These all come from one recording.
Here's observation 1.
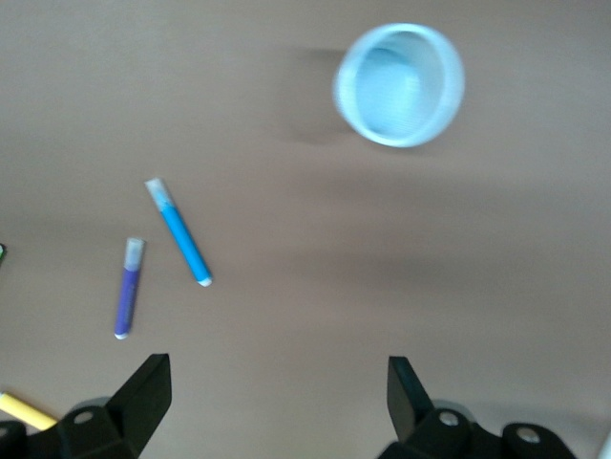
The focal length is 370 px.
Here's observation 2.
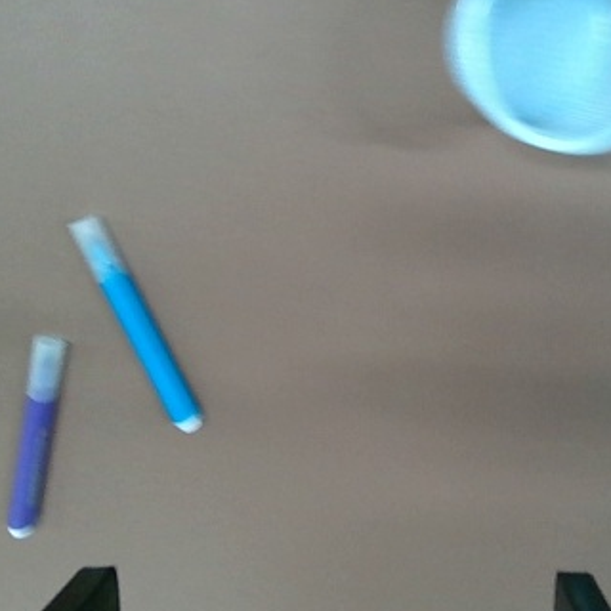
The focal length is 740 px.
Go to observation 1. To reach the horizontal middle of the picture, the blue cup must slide left.
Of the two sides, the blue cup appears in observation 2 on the right.
